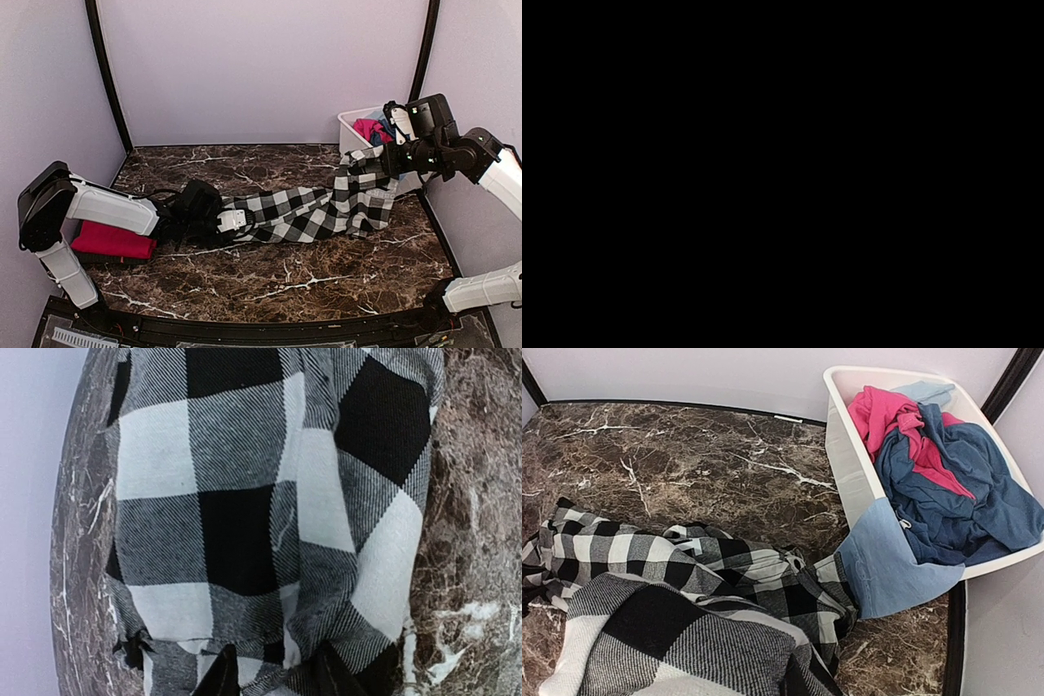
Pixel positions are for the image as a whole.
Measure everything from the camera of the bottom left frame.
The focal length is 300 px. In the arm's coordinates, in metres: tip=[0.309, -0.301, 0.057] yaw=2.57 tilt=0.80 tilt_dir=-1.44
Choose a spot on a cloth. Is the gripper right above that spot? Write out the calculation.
Cloth: pixel (259, 461)
Going straight down, the gripper lands at: (294, 645)
Gap right in the picture ≈ -0.007 m
Gap up in the picture ≈ 0.069 m
Picture right, in the arm's axes = (cos(yaw), sin(yaw)) = (cos(2.57), sin(2.57)) = (-0.841, 0.541)
Picture up, in the arm's axes = (-sin(yaw), cos(yaw)) = (-0.541, -0.841)
Move = gap right * picture right + gap up * picture up = -0.007 * (-0.841, 0.541) + 0.069 * (-0.541, -0.841) = (-0.031, -0.062) m
Target = tip + move = (0.309, -0.301) + (-0.031, -0.062) = (0.278, -0.363) m
Length of the move = sqrt((-0.031)^2 + (-0.062)^2) = 0.069 m
Lined up (within 0.02 m)? 0.069 >= 0.02, so no
